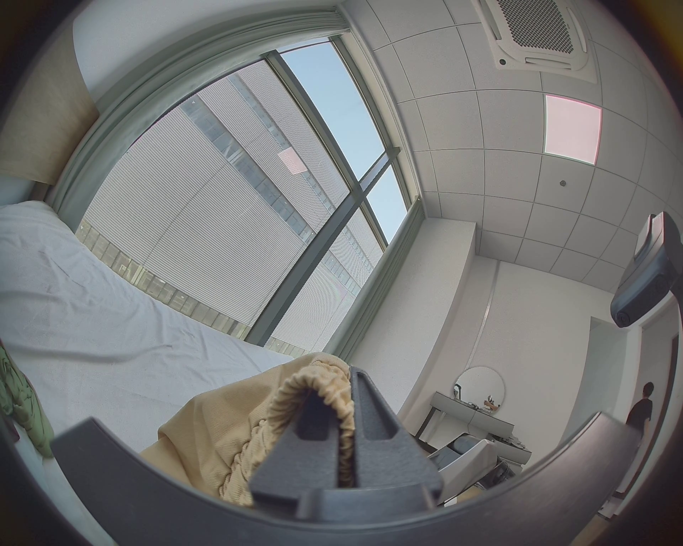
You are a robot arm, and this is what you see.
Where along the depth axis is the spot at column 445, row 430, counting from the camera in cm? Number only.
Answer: 161
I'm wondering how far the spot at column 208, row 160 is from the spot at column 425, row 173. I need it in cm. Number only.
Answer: 229
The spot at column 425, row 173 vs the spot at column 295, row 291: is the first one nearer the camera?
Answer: Nope.
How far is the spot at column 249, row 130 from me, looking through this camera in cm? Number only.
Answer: 96
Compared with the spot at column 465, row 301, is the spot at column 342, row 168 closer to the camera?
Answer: Yep.
